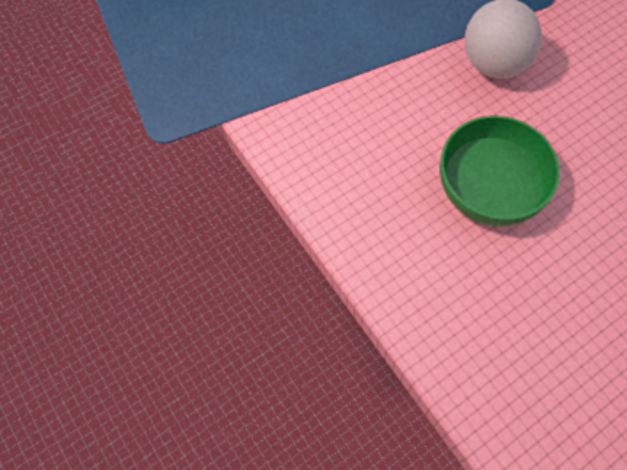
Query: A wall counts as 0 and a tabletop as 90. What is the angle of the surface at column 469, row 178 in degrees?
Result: About 90 deg
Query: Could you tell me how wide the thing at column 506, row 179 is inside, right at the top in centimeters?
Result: About 7.8 cm
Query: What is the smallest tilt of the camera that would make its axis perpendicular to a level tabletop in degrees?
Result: About 24 deg
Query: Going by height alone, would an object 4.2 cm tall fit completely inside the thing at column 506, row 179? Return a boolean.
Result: False
